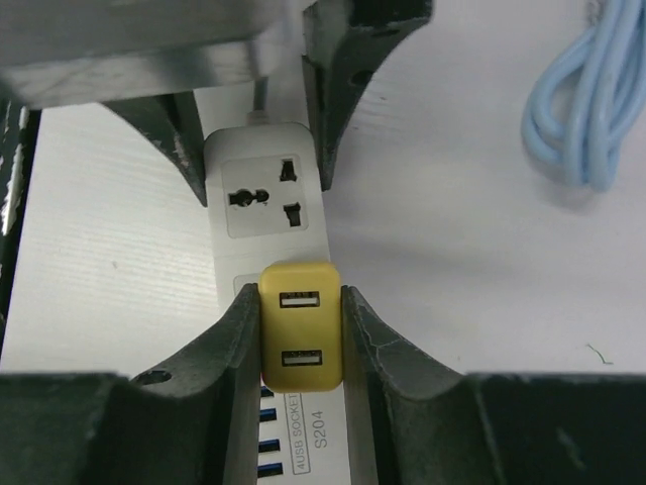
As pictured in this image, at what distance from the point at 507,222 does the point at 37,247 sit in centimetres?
24.3

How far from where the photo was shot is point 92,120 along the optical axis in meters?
0.22

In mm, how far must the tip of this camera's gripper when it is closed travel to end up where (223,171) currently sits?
69

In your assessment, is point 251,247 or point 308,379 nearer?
point 308,379

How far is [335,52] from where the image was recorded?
12.3 centimetres

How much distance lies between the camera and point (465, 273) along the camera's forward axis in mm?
225

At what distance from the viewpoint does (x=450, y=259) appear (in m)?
0.23

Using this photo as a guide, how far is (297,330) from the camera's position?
0.13 meters

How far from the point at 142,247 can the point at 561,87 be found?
0.747ft

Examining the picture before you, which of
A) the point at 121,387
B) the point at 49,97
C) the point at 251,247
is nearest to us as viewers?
the point at 121,387

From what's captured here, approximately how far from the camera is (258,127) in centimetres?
19.0

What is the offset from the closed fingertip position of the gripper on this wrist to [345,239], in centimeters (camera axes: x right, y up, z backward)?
(1.8, 1.9, -7.4)

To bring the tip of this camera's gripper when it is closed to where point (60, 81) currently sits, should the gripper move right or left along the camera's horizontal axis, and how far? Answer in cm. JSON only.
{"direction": "left", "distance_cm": 2.8}

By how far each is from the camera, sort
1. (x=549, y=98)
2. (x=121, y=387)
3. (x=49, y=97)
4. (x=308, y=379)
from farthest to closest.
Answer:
(x=549, y=98)
(x=308, y=379)
(x=49, y=97)
(x=121, y=387)

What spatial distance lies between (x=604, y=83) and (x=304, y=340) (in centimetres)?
16.6

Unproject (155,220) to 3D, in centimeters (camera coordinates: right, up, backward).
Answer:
(-8.6, 1.1, -22.2)

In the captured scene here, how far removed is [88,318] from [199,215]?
80 millimetres

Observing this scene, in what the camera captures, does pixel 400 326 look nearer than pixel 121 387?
No

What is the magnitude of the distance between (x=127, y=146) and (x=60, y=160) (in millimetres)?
36

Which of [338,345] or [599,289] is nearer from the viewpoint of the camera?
[338,345]

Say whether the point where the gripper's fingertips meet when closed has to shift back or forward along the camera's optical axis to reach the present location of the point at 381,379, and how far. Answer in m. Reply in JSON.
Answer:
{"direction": "back", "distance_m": 0.077}

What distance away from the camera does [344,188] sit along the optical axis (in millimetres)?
223

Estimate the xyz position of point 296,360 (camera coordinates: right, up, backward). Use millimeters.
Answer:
(-8, -36, -132)

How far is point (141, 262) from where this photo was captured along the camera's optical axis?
0.22 meters

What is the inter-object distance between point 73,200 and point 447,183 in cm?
19.3

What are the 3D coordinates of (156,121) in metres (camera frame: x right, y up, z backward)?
(-0.056, 0.041, -0.145)

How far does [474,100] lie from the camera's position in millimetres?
223
